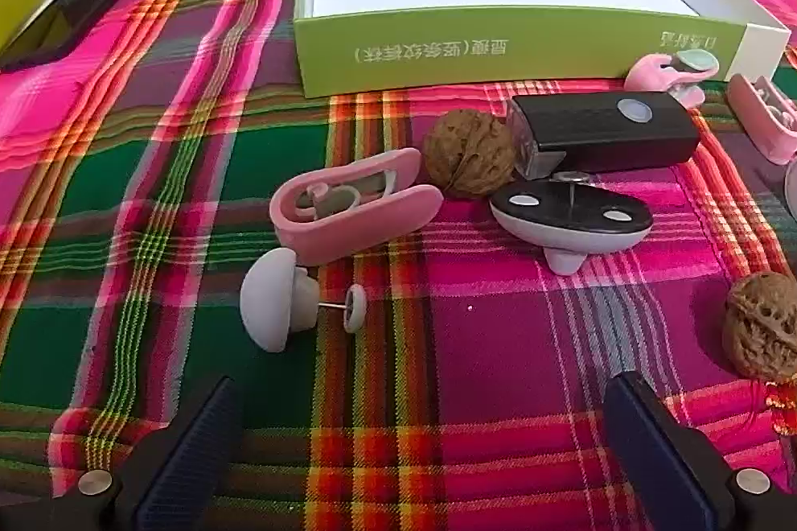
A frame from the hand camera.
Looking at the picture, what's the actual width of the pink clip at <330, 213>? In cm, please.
~2.5 centimetres.
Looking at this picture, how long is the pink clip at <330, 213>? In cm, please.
~4.2 centimetres.
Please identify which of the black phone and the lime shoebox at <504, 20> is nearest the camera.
The lime shoebox.
